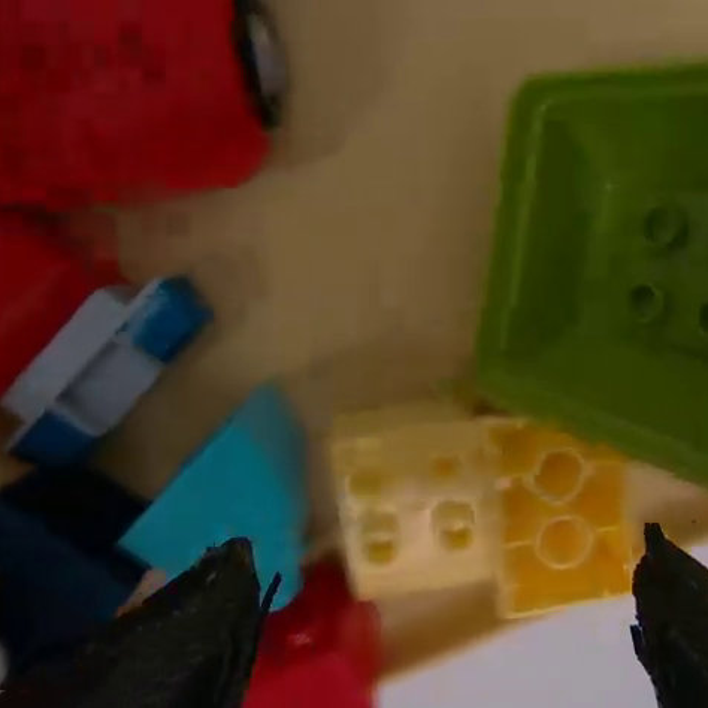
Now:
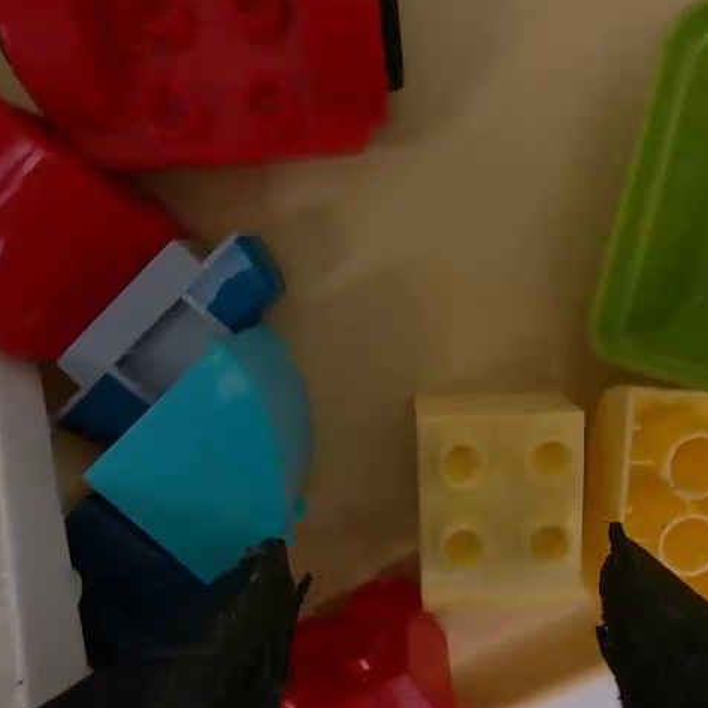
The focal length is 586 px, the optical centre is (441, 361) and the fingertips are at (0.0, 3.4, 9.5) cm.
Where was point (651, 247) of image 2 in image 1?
[522, 287]
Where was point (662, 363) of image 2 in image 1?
[528, 396]
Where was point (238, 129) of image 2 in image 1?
[129, 164]
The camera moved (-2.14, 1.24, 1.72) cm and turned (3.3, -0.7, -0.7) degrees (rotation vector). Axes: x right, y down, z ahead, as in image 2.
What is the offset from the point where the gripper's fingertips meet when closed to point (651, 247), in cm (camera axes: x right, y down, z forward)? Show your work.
Match in image 1: (522, 287)
Lens distortion: small
Corrected for the turn = (522, 287) rotated by (-3.3, 0.7, 0.7) degrees = (530, 322)
Parallax in x = 530 - 651 = -121 px
Pixels from centre = 530 - 441 = 89 px
Depth = (focal length * move right - pixels from centre * move ahead) / parallax = (586 * (-2.14) - 89 * 1.72) / (-121) = (-1254.04 - 153.08) / (-121) = -1407.12 / (-121) = 11.6 cm
Right of the camera = (x - centre x) * depth / focal length = (651 - 441) * 11.6 / 586 = 4.2 cm
Down from the camera = (y - centre y) * depth / focal length = (247 - 361) * 11.6 / 586 = -2.3 cm
From the fingertips = (right, down, depth) - fingertips = (4.2, -2.3, 11.6) - (0.0, 3.4, 9.5) = (4.2, -5.7, 2.1) cm
Between the fingers? no
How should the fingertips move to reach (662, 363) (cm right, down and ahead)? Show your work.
Match in image 1: (528, 396)
Lens distortion: small
Corrected for the turn = (528, 396) rotated by (-3.3, 0.7, 0.7) degrees = (535, 431)
Parallax in x = 535 - 662 = -127 px
Pixels from centre = 535 - 441 = 94 px
Depth = (focal length * move right - pixels from centre * move ahead) / parallax = (586 * (-2.14) - 94 * 1.72) / (-127) = (-1254.04 - 161.68) / (-127) = -1415.72 / (-127) = 11.1 cm
Right of the camera = (x - centre x) * depth / focal length = (662 - 441) * 11.1 / 586 = 4.2 cm
Down from the camera = (y - centre y) * depth / focal length = (363 - 361) * 11.1 / 586 = 0.0 cm
From the fingertips = (right, down, depth) - fingertips = (4.2, 0.0, 11.1) - (0.0, 3.4, 9.5) = (4.2, -3.4, 1.6) cm
Between the fingers? no
